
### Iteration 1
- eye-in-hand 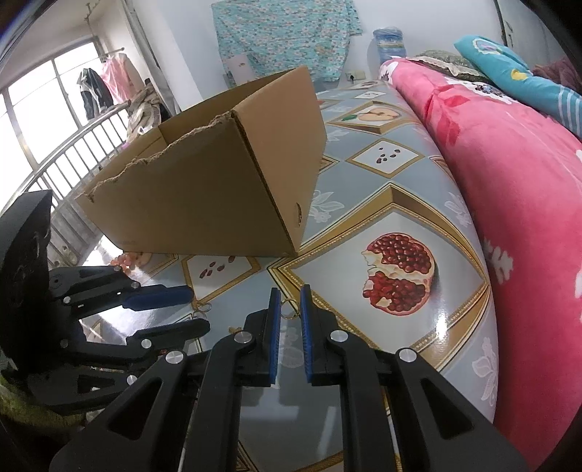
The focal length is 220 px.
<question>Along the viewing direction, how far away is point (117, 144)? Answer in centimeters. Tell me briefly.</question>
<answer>Along the camera's viewing axis, point (117, 144) is 185.4 cm out.</answer>
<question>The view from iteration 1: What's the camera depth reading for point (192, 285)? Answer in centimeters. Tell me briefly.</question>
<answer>Point (192, 285) is at a depth of 17.8 cm.</answer>
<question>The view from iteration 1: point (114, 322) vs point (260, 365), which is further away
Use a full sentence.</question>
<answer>Between point (260, 365) and point (114, 322), the one that lies farther from the camera is point (114, 322).</answer>

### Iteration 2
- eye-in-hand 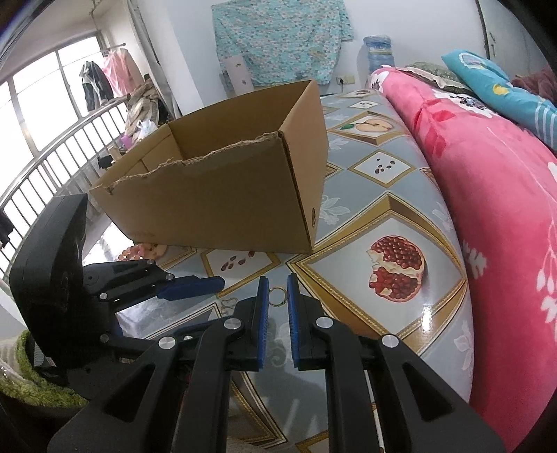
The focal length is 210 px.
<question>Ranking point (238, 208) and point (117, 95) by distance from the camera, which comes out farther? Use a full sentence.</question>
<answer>Of point (238, 208) and point (117, 95), the one sitting further away is point (117, 95).</answer>
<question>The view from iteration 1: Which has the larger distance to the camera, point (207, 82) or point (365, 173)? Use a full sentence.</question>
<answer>Comparing point (365, 173) and point (207, 82), the more distant object is point (207, 82).</answer>
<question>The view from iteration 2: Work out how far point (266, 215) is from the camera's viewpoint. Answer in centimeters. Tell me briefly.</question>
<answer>Looking through the camera, point (266, 215) is about 15.9 cm away.</answer>
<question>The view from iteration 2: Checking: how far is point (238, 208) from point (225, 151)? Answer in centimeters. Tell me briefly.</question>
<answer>From point (238, 208) to point (225, 151) it is 4.9 cm.</answer>
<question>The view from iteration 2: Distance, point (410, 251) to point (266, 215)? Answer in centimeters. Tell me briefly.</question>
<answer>Point (410, 251) and point (266, 215) are 12.1 cm apart.</answer>
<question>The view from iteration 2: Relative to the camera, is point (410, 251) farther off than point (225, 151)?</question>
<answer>Yes</answer>
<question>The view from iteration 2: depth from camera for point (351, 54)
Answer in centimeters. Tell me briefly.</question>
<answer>Point (351, 54) appears at a camera distance of 135.0 cm.</answer>
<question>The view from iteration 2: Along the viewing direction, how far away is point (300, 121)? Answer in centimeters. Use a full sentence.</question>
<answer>The estimated depth of point (300, 121) from the camera is 14.1 cm.</answer>
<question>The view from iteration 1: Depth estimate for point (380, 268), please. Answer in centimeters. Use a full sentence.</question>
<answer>The distance from the camera to point (380, 268) comes out to 13.5 cm.</answer>
